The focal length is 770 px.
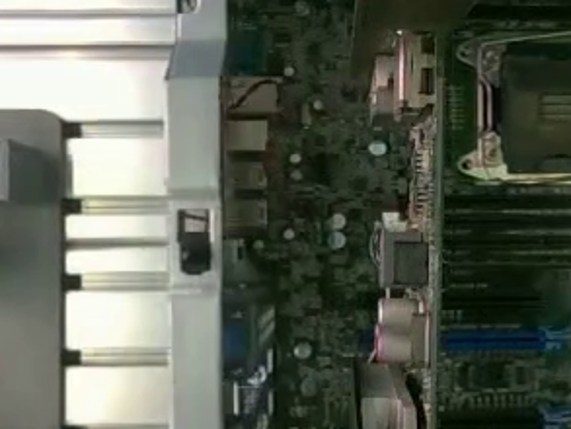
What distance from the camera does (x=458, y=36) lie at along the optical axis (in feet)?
1.264

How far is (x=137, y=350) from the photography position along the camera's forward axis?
408 millimetres

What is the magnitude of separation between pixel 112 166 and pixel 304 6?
0.129 m

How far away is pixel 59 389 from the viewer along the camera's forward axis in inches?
16.01

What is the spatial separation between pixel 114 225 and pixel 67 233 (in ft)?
0.082

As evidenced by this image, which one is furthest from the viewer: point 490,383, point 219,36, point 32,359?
point 32,359

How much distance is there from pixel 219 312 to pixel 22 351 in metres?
0.212

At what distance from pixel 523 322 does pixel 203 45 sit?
0.217 metres

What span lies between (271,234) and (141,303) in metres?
0.082

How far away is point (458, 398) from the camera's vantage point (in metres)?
0.376

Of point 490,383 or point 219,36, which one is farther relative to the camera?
point 490,383

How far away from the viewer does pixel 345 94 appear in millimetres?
387

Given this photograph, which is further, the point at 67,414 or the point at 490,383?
the point at 67,414

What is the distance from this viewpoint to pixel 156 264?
1.343 ft

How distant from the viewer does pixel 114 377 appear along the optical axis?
1.340ft

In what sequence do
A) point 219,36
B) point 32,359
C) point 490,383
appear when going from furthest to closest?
point 32,359 → point 490,383 → point 219,36

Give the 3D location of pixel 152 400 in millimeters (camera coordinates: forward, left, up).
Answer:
(406, 69, -98)

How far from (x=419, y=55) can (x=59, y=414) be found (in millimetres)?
332

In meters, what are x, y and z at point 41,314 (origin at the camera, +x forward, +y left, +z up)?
(0.409, 0.126, -0.053)

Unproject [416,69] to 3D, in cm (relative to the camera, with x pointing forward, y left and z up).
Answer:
(13.8, -2.4, 2.6)

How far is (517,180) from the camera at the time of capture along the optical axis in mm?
376

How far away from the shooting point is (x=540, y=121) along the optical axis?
378 mm

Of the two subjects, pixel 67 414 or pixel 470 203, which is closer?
pixel 470 203
